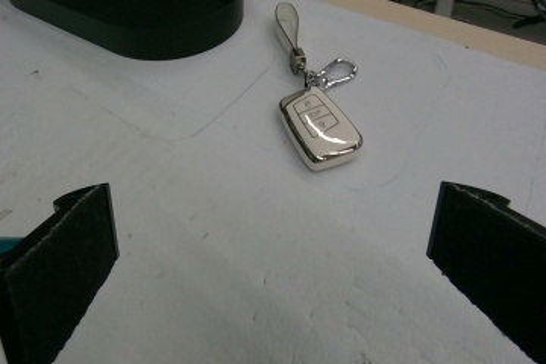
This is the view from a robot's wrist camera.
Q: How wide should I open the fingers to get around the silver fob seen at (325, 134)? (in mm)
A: Around 40 millimetres, I'd say.
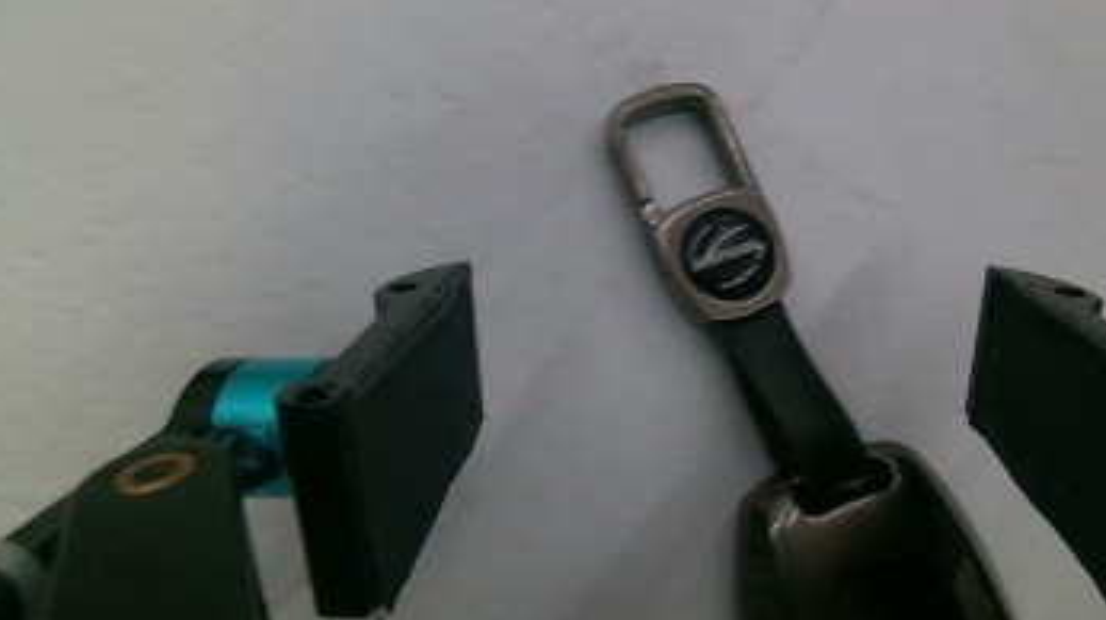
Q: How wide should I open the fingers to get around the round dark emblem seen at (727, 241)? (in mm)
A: Around 15 millimetres, I'd say.
